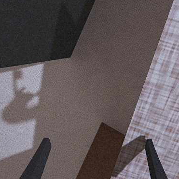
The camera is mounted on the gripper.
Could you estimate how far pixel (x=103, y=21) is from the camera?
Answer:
85 cm
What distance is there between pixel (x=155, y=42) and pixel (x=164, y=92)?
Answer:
78 cm
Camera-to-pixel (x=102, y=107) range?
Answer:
97 cm
